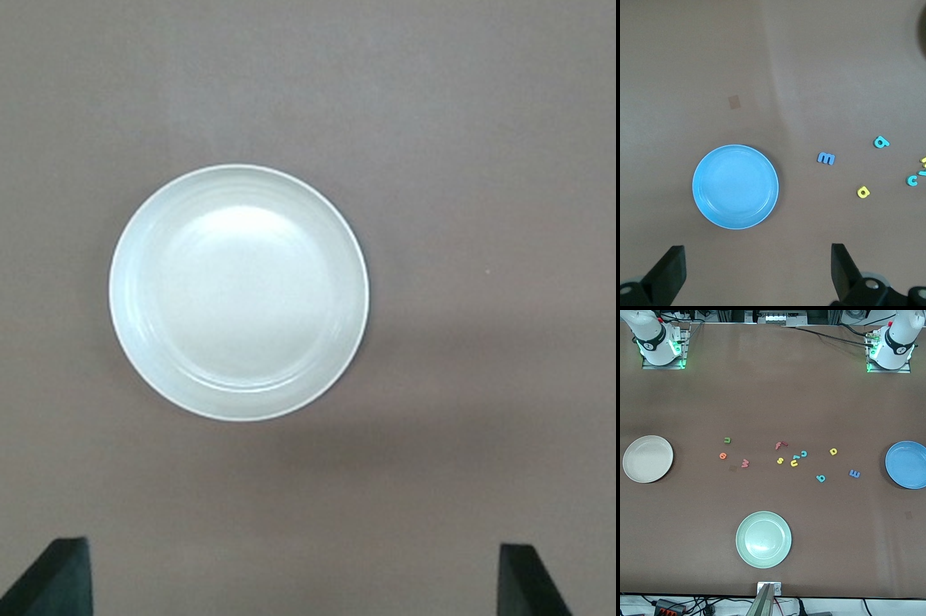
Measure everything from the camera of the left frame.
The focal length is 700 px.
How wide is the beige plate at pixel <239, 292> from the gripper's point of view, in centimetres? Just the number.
20.0
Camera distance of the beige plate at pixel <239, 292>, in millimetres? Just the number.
549
